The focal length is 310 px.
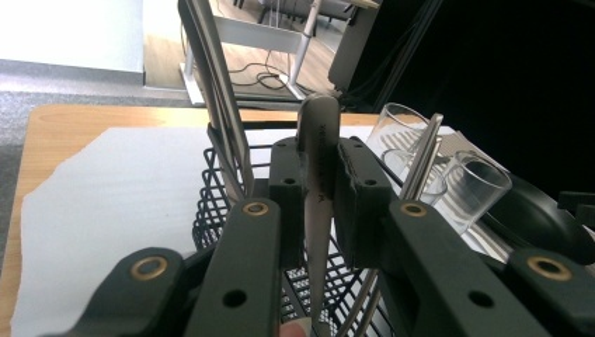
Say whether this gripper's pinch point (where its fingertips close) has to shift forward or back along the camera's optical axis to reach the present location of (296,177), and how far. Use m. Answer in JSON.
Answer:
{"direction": "back", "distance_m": 0.021}

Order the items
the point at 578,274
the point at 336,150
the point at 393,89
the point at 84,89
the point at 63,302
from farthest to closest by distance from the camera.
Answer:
the point at 393,89
the point at 84,89
the point at 63,302
the point at 336,150
the point at 578,274

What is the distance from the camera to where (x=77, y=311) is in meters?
0.20

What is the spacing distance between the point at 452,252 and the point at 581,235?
0.57 metres

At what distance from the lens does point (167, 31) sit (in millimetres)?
2361

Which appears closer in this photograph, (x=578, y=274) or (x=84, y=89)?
(x=578, y=274)

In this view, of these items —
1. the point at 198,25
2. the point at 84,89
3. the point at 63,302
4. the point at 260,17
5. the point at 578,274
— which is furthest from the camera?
the point at 260,17

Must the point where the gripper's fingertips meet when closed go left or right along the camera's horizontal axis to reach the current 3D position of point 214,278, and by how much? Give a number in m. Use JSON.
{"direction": "left", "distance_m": 0.020}

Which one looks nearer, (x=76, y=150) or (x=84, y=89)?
(x=76, y=150)

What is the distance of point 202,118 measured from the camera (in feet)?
1.52

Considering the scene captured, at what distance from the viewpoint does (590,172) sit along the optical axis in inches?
42.39

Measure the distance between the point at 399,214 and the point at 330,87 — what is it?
257.2 cm

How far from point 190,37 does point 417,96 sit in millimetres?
1762

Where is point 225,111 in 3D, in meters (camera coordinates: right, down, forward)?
(-0.042, -0.033, 0.179)

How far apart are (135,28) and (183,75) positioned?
430mm

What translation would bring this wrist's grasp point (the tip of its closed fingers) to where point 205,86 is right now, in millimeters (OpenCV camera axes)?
(-59, -44, 72)

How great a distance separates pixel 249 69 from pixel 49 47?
4.008 feet

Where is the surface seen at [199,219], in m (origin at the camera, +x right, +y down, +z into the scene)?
(-0.088, 0.047, 0.276)

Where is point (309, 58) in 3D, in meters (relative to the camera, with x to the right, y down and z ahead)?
(0.125, -1.089, 3.014)

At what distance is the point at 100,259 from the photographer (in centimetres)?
23.2

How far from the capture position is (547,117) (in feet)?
3.88

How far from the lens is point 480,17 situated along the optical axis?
1.40 meters

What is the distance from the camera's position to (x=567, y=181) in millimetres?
1133

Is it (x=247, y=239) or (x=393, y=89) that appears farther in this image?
(x=393, y=89)

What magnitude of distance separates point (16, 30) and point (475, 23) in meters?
2.05

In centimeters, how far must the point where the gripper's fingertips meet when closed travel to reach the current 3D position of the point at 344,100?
214.9

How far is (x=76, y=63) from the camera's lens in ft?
4.81
